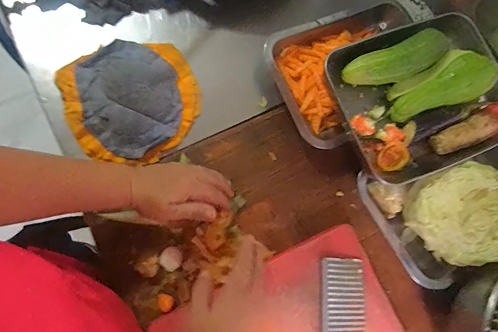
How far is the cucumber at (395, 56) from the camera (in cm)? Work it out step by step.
Endpoints: (343, 81), (447, 38)
True size ≈ 15.9 cm
Size in pixels = √((447 - 343)² + (81 - 38)²) = 113 px
Focal length ≈ 330 px
Distance = focal length · true size / size in pixels = 330 · 15.9 / 113 = 46.4 cm
